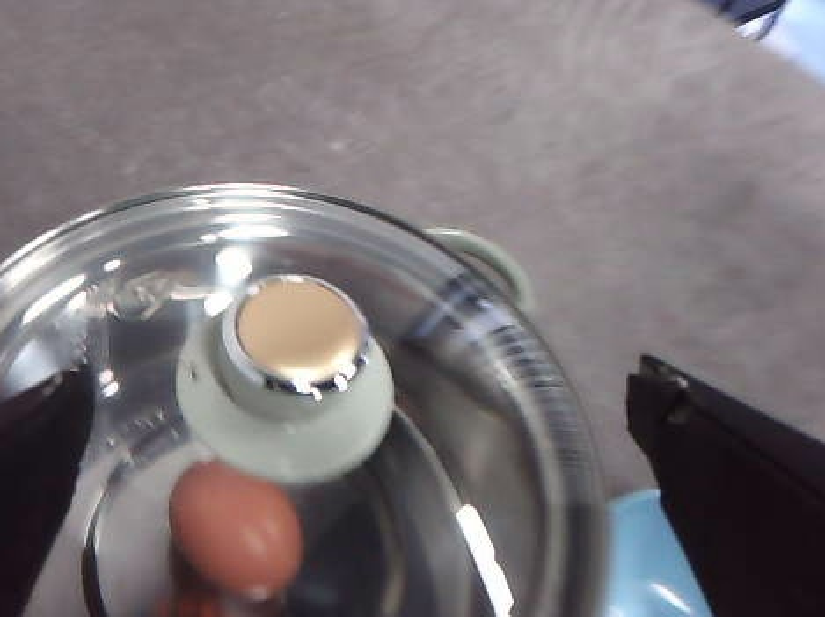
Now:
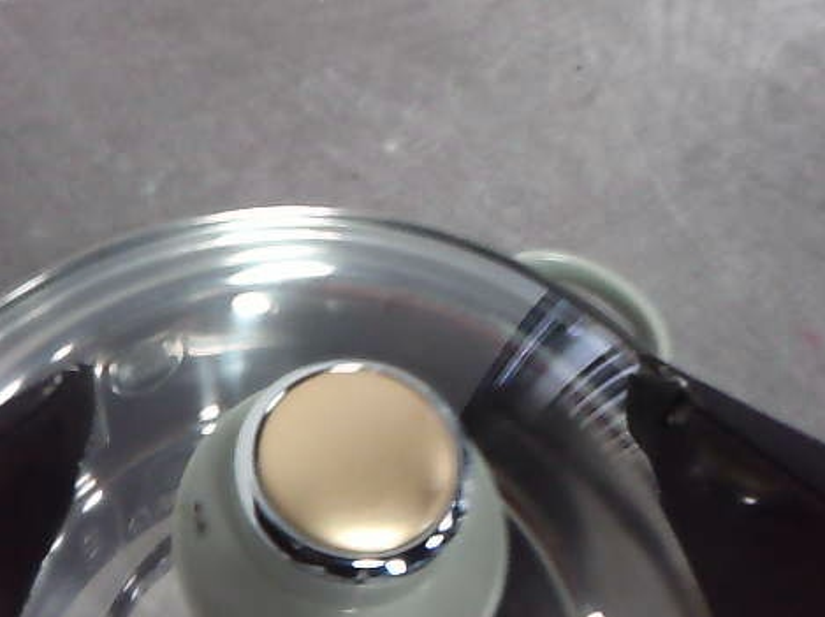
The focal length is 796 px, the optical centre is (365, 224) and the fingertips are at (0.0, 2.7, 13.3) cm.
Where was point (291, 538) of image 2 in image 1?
[256, 369]
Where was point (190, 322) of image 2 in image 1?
[178, 266]
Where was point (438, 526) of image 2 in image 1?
[346, 370]
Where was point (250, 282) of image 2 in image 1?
[224, 238]
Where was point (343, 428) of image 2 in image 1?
[291, 312]
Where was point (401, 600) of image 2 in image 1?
[318, 421]
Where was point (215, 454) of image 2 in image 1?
[205, 330]
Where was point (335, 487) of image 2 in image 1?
[284, 344]
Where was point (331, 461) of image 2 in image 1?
[282, 329]
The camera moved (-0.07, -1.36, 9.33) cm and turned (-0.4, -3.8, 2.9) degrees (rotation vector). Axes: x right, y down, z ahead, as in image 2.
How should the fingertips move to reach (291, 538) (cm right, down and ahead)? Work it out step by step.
Same point in image 1: (256, 369)
Lens distortion: small
Corrected for the turn = (256, 369) rotated by (0.4, 3.8, -2.9) degrees = (317, 366)
Parallax in y = 366 − 538 = -172 px
Pixels from centre = 366 − 224 = 142 px
Depth = (focal length × move down − pixels from centre × move ahead) / parallax = (796 × (-1.36) − 142 × 9.33) / (-172) = (-1082.56 − 1324.86) / (-172) = -2407.42 / (-172) = 14.0 cm
Right of the camera = (x − centre x) × depth / focal length = (291 − 365) × 14.0 / 796 = -1.3 cm
Down from the camera = (y − centre y) × depth / focal length = (538 − 224) × 14.0 / 796 = 5.5 cm
From the fingertips = (right, down, depth) − fingertips = (-1.3, 5.5, 14.0) − (0.0, 2.7, 13.3) = (-1.3, 2.8, 0.7) cm
Would closing now pinch that exact spot? no
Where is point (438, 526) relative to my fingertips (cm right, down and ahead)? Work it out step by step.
Same point in image 1: (346, 370)
Lens distortion: small
Corrected for the turn = (346, 370) rotated by (0.4, 3.8, -2.9) degrees = (406, 364)
Parallax in y = 364 − 526 = -162 px
Pixels from centre = 364 − 224 = 140 px
Depth = (focal length × move down − pixels from centre × move ahead) / parallax = (796 × (-1.36) − 140 × 9.33) / (-162) = (-1082.56 − 1306.2) / (-162) = -2388.76 / (-162) = 14.7 cm
Right of the camera = (x − centre x) × depth / focal length = (438 − 365) × 14.7 / 796 = 1.3 cm
Down from the camera = (y − centre y) × depth / focal length = (526 − 224) × 14.7 / 796 = 5.6 cm
From the fingertips = (right, down, depth) − fingertips = (1.3, 5.6, 14.7) − (0.0, 2.7, 13.3) = (1.3, 2.9, 1.4) cm
Would closing now pinch that exact spot? no
